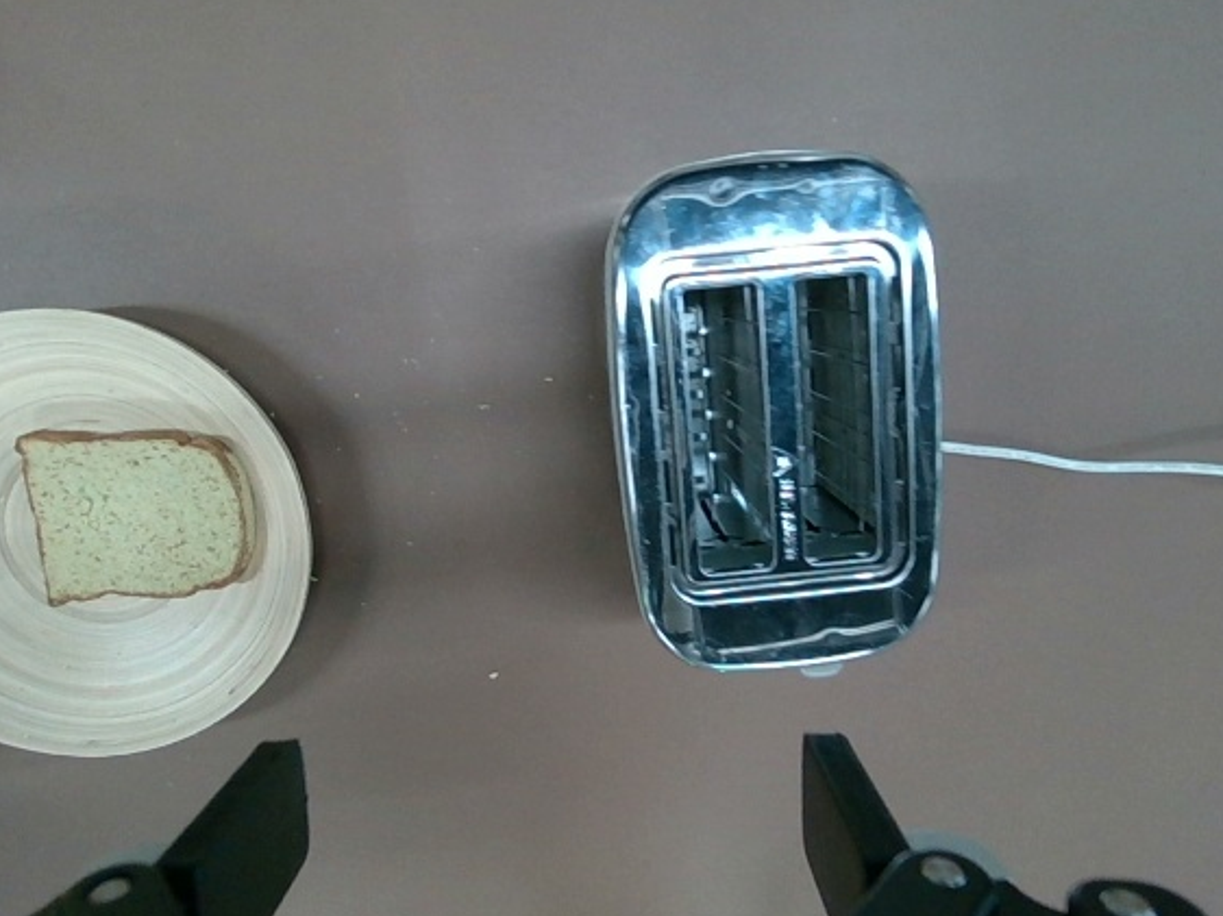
Question: To drop the toast seen at (138,514) out of the shot soonest, which way should the camera pan, left or right? Return JSON.
Answer: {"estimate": "right"}

Question: If the centre marker had to be moved to sit on the plate seen at (151,671), should the marker go right or left? Return JSON.
Answer: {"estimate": "left"}

